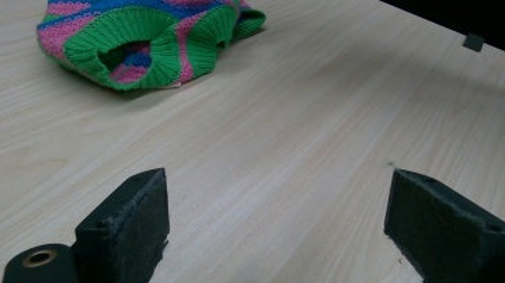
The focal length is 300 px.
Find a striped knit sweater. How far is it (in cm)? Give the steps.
Position in the image: (136, 44)
Edge pixels: (39, 44), (226, 44)
Span in the image = 226 − 39 = 187 px
Real span ≈ 13.6 cm
Distance = focal length × real span ÷ span in the image = 300 × 13.6 ÷ 187 = 21.8 cm
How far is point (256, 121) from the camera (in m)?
0.218
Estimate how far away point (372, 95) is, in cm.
26.3
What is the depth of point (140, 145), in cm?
18.8
